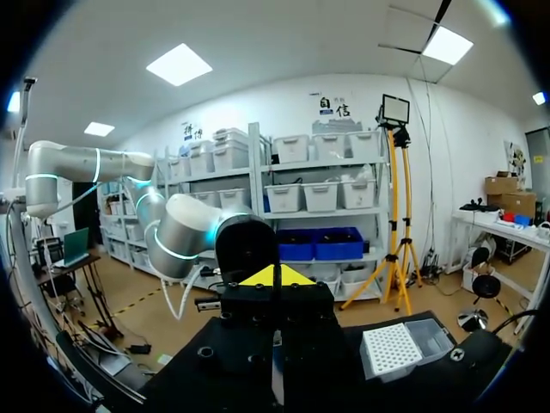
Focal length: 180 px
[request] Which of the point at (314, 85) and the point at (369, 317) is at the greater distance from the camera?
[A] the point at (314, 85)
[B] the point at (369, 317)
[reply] A
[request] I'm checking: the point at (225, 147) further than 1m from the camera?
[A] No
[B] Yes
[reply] B
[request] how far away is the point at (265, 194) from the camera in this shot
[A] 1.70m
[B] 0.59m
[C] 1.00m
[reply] A
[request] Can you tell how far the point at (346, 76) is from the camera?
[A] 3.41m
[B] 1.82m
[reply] B
